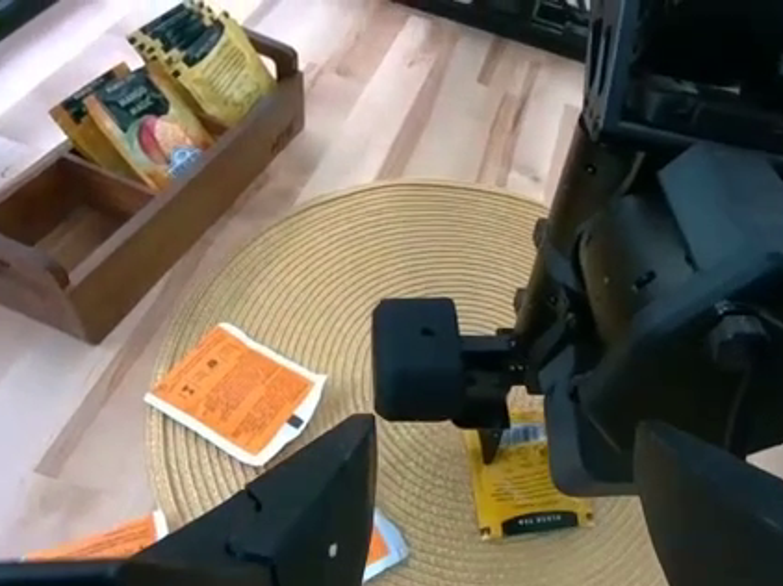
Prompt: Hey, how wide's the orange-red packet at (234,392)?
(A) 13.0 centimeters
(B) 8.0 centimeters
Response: (B)

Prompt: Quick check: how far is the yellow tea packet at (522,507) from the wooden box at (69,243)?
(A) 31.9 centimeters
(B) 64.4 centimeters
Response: (A)

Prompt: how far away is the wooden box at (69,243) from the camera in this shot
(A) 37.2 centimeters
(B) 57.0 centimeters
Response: (A)

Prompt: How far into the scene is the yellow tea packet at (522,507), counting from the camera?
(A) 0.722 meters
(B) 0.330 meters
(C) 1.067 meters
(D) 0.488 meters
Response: (B)

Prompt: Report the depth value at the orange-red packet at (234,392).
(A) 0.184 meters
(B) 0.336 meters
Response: (B)

